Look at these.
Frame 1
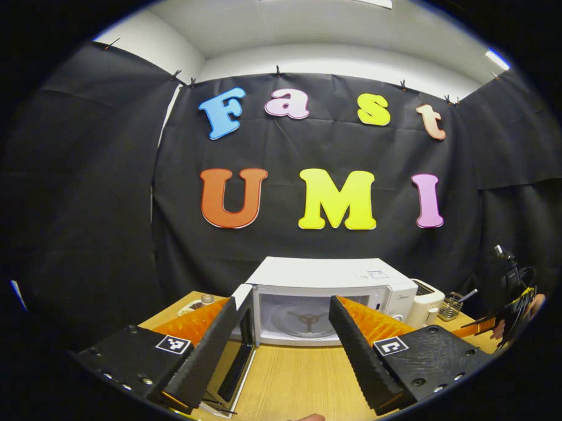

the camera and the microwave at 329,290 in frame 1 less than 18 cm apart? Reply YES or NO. NO
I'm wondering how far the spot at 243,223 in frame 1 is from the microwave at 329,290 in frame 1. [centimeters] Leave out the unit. 52
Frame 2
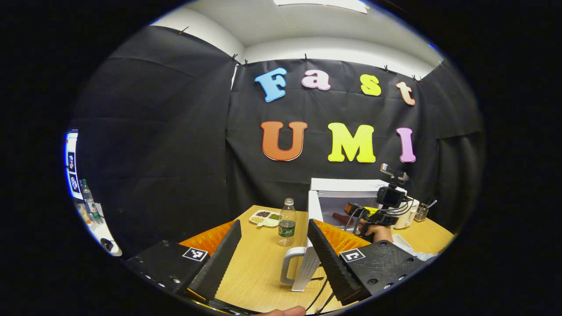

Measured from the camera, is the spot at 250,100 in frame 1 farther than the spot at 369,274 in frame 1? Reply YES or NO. YES
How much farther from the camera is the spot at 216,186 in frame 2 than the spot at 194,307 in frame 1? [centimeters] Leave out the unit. 27
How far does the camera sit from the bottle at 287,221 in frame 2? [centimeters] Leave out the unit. 41
